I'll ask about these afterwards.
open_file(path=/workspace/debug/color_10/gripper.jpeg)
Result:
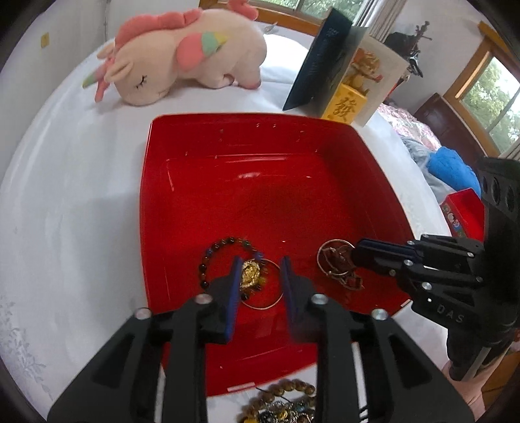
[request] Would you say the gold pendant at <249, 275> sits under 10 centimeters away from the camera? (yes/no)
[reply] no
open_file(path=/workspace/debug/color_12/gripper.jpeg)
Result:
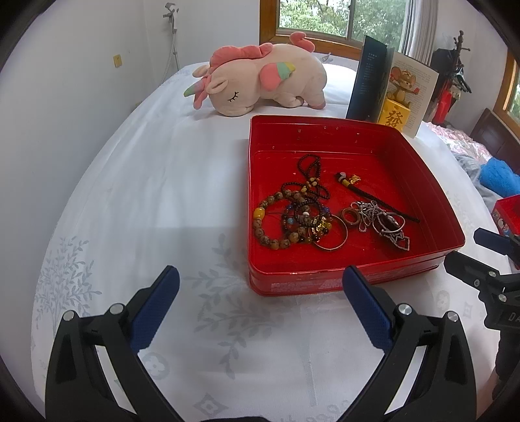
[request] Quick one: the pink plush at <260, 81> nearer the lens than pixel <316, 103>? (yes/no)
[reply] yes
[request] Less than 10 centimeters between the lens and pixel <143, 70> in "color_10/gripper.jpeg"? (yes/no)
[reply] no
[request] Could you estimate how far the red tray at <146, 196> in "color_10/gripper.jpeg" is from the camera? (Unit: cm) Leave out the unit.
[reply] 13.4
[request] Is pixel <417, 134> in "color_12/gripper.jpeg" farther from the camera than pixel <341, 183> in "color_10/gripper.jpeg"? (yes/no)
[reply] yes
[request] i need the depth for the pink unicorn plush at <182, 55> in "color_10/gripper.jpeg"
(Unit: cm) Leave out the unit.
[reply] 18.8
